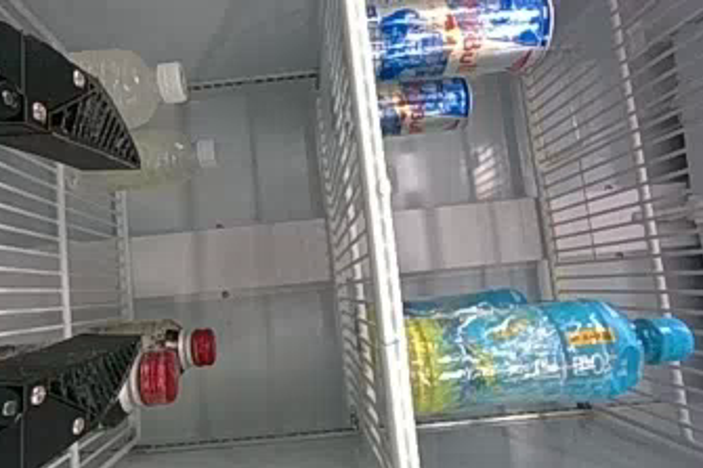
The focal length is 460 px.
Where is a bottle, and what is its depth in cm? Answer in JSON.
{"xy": [529, 353], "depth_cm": 29.1}
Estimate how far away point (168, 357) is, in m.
0.32
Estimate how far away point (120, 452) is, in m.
0.54
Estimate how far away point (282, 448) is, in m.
0.54
